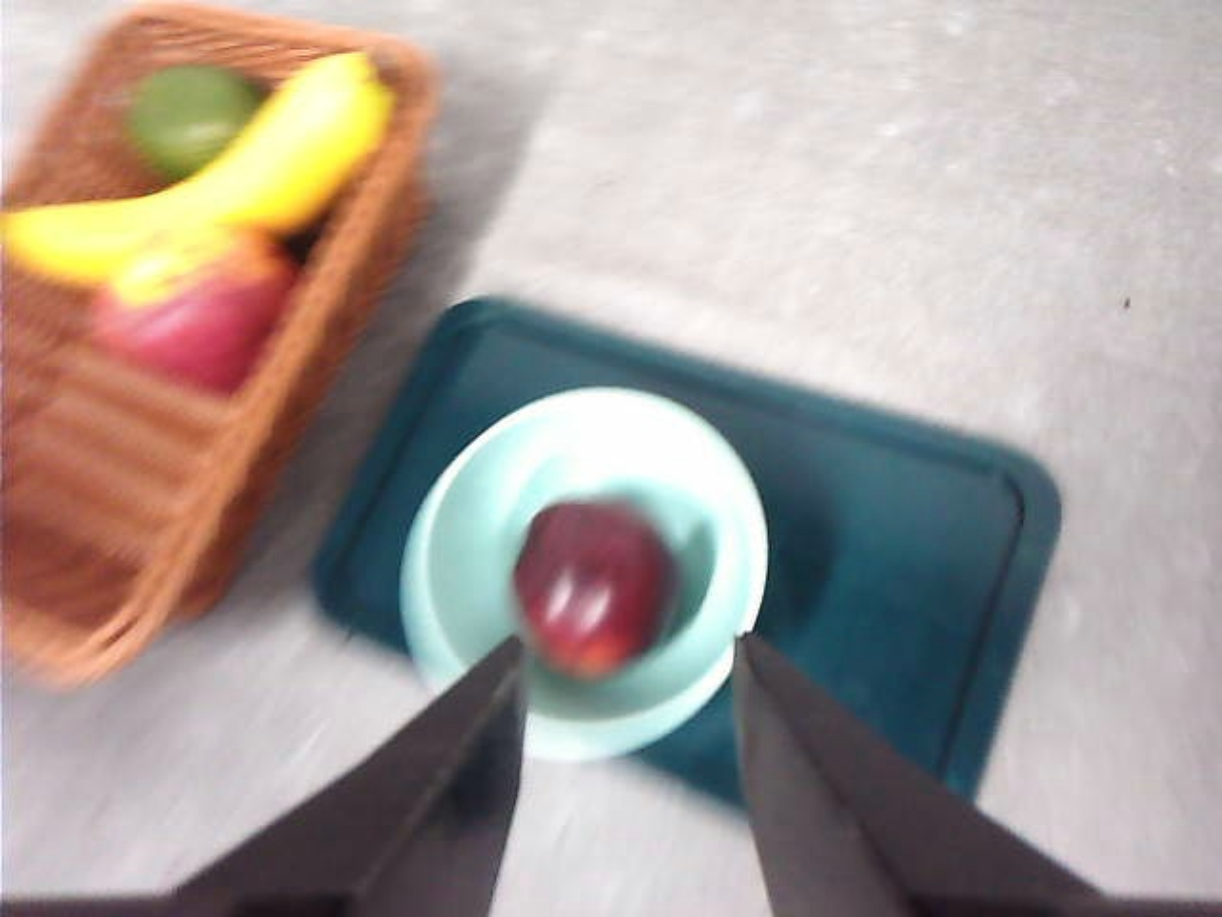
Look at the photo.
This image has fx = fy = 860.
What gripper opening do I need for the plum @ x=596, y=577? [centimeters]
5.4 centimeters
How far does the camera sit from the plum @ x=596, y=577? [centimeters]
28.0 centimeters
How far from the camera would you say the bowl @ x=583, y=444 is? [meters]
0.322 meters
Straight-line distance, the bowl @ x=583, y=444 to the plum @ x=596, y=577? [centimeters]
6.1 centimeters
